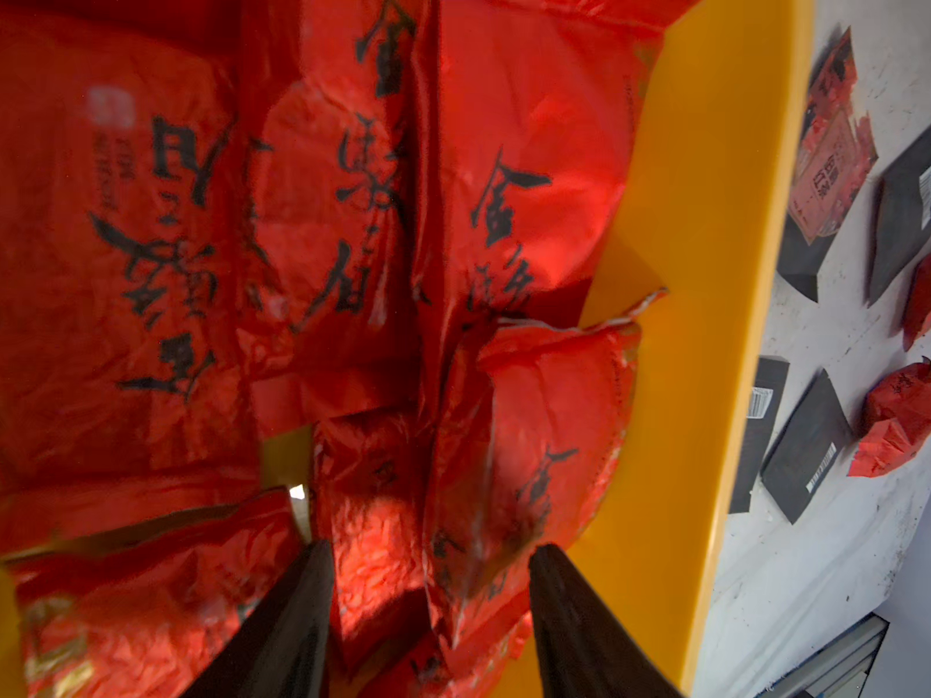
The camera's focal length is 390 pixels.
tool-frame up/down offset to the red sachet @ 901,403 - 3.1 inches down
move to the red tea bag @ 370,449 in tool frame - 0.6 inches to the left, 1.0 inches up and 0.4 inches forward
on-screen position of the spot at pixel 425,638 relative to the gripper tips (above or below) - below
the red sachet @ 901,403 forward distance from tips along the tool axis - 7.0 inches
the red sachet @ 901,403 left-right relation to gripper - right
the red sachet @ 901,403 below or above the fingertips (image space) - above
